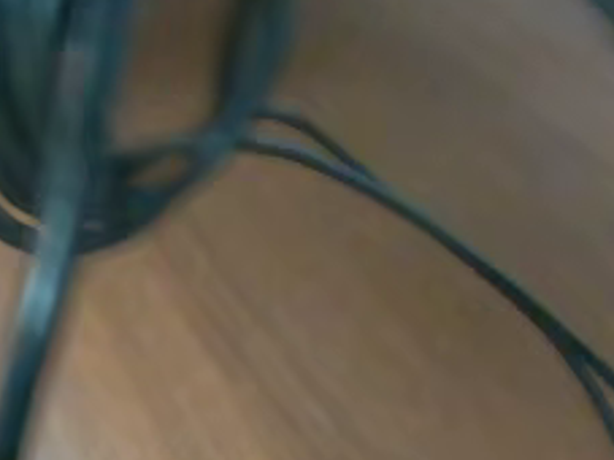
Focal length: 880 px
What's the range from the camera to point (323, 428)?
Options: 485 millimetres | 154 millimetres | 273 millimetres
485 millimetres
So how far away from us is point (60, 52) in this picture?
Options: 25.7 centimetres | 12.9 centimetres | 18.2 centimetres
12.9 centimetres
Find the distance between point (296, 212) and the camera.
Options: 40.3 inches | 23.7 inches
23.7 inches
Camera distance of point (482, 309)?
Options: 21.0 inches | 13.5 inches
21.0 inches
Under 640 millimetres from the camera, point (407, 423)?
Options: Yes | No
Yes
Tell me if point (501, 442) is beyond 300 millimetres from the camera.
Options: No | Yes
Yes
